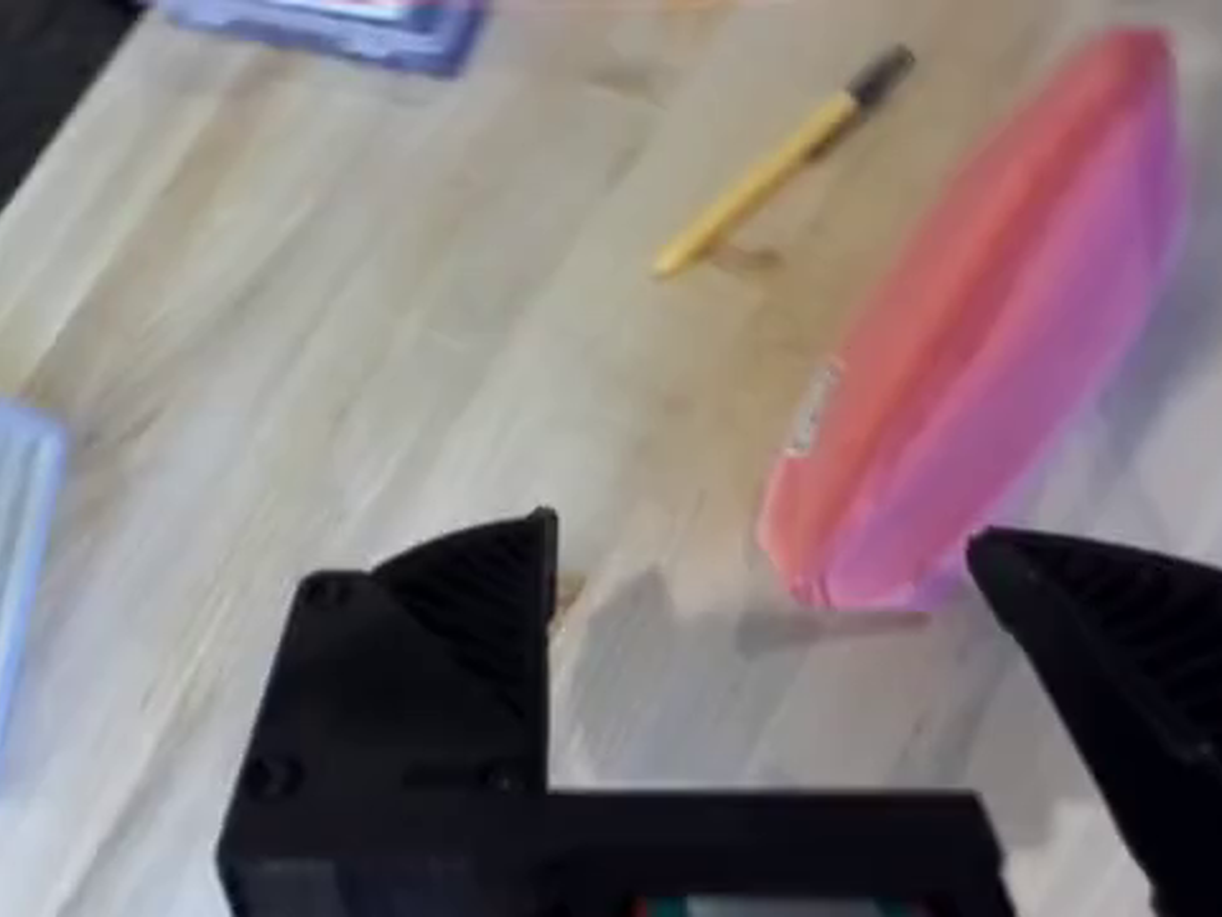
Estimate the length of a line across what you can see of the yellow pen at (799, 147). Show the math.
Actual span ≈ 14.7 cm
Endpoints: (656, 271), (911, 53)
Span in the image = √((911 − 656)² + (271 − 53)²) = 335 px
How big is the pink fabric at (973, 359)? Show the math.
Actual span ≈ 21.2 cm
Endpoints: (805, 600), (1172, 76)
Span in the image = √((1172 − 805)² + (600 − 76)²) = 640 px
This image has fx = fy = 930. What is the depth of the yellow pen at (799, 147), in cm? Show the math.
Distance = focal length × actual span / span in the image = 930 × 14.7 / 335 = 40.8 cm
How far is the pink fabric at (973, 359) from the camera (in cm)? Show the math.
Distance = focal length × actual span / span in the image = 930 × 21.2 / 640 = 30.8 cm
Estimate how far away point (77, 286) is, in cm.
49.7
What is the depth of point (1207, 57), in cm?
37.7
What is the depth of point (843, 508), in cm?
30.5
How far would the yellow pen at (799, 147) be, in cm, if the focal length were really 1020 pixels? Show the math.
Distance = focal length × actual span / span in the image = 1020 × 14.7 / 335 = 44.8 cm
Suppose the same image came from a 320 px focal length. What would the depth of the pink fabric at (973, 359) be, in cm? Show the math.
Distance = focal length × actual span / span in the image = 320 × 21.2 / 640 = 10.6 cm
